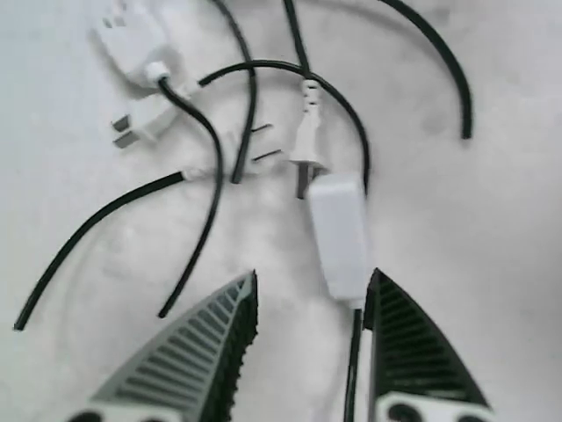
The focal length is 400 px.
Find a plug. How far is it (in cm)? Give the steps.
Location: (132, 34)
Opposite edges: (112, 58), (159, 23)
Apparent size = √((159 - 112)² + (58 - 23)²) = 59 px
Actual size ≈ 2.6 cm
Depth = focal length × actual size / apparent size = 400 × 2.6 / 59 = 17.6 cm
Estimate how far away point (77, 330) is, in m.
0.207
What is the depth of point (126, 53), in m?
0.178
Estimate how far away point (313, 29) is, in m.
0.168
